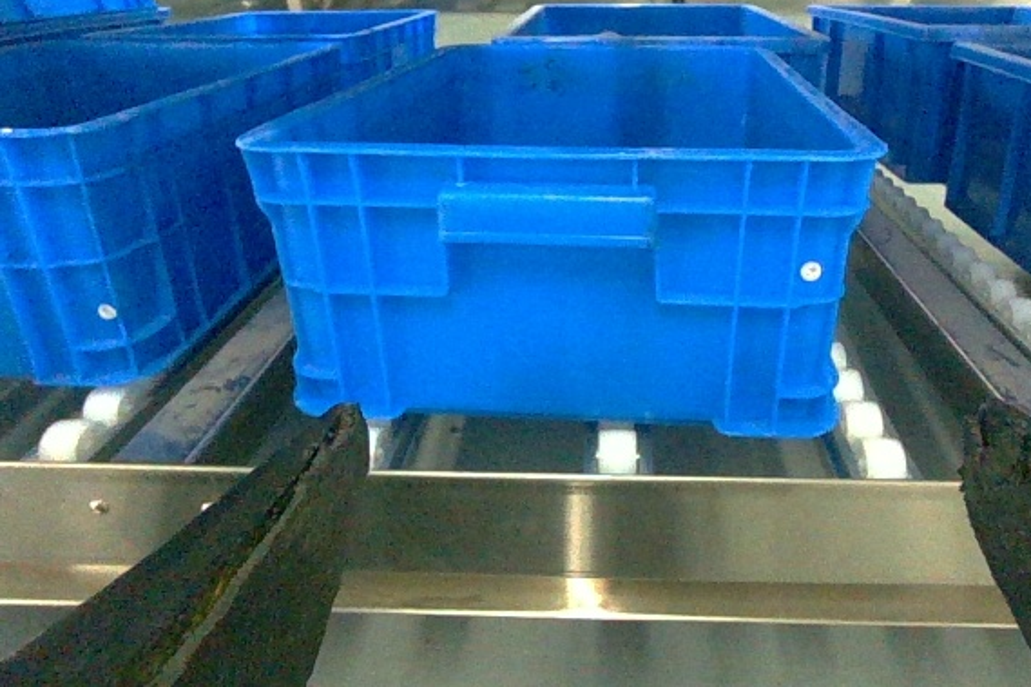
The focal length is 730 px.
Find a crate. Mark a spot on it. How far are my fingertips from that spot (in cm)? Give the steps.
Where the fingertips would meet: at (654, 429), depth ≈ 10.1 cm
Crate: at (526, 229), depth ≈ 34.2 cm
Ahead = object depth - fingertip depth = 34.2 - 10.1 = 24.1 cm
Right of the fingertips ≈ -3.9 cm
Down from the fingertips ≈ -3.9 cm
Total distance = sqrt(ahead^2 + right^2 + down^2) = sqrt(24.1^2 + (-3.9)^2 + (-3.9)^2) = 24.7 cm
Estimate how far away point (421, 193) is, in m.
0.352
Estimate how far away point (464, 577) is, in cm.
37.2
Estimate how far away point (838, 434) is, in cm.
42.6
